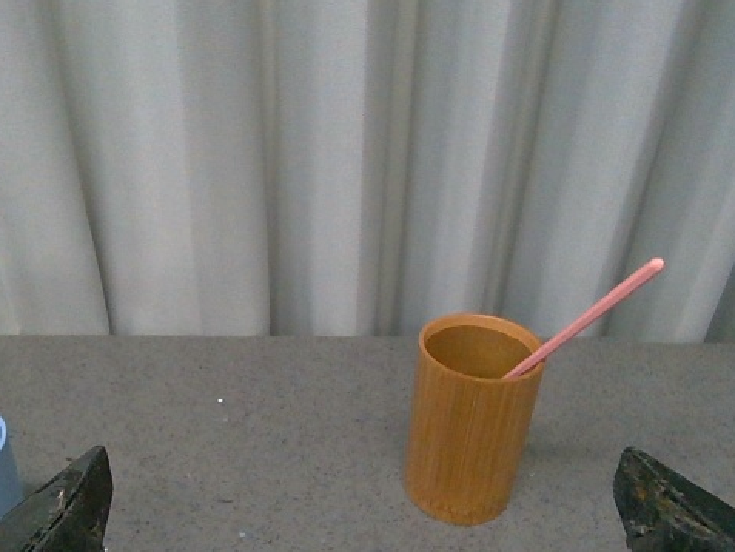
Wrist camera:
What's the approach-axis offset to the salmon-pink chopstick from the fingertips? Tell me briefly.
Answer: The remaining forward travel before the fingers are even with the salmon-pink chopstick is 19.4cm.
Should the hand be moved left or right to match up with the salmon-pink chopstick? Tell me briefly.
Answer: Relative to the end effector, the salmon-pink chopstick falls on the right.
